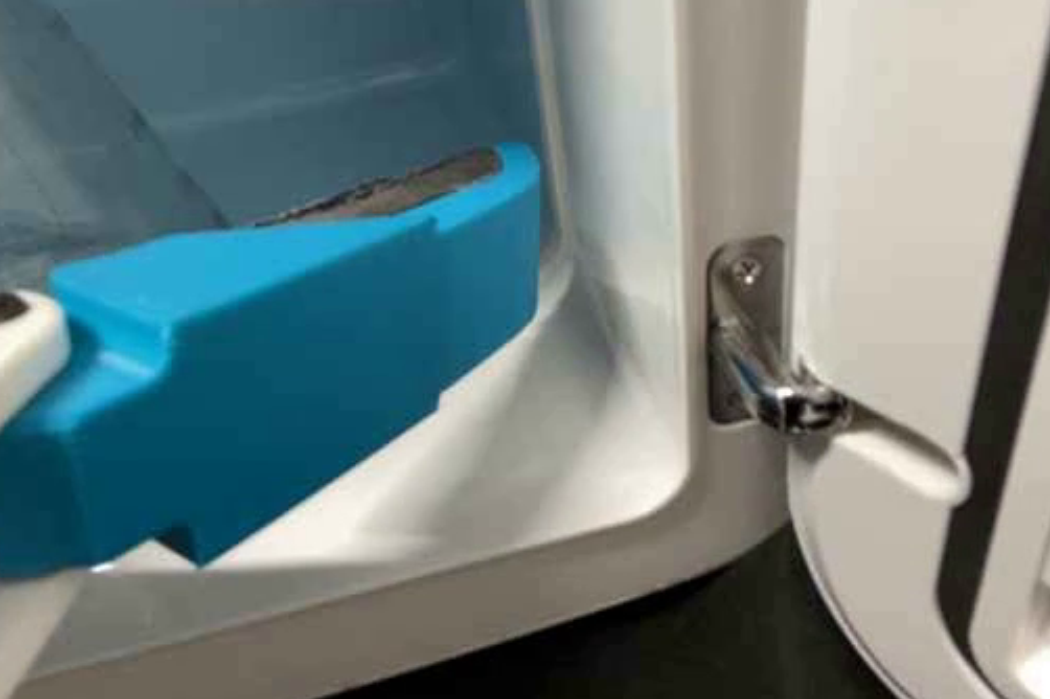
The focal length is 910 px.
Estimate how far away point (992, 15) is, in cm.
8.7
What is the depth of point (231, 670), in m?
0.156
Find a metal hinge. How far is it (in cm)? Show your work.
Pixel: (751, 381)
Opposite edges: (780, 239), (780, 430)
Size in the image = 430 - 239 = 191 px
Physical size ≈ 2.7 cm
Distance = focal length × physical size / size in the image = 910 × 2.7 / 191 = 12.9 cm
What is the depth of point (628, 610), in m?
0.173
